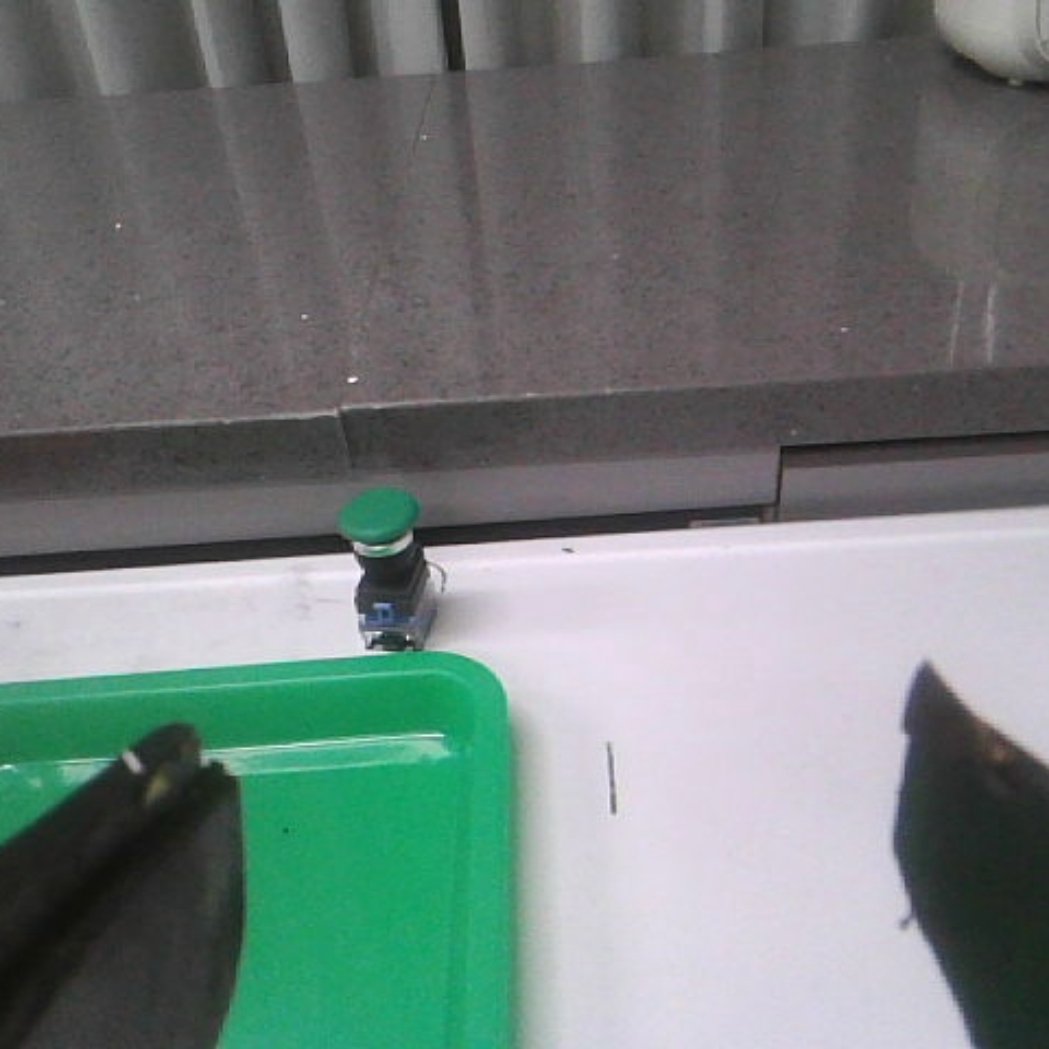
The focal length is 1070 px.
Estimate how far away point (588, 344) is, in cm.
57.3
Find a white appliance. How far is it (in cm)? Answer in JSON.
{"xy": [1017, 42], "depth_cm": 83.2}
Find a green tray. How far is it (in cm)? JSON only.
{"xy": [372, 763], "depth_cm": 46.6}
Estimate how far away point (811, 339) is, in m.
0.561
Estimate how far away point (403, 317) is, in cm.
60.9
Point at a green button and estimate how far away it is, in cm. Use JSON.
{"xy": [381, 514], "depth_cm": 49.4}
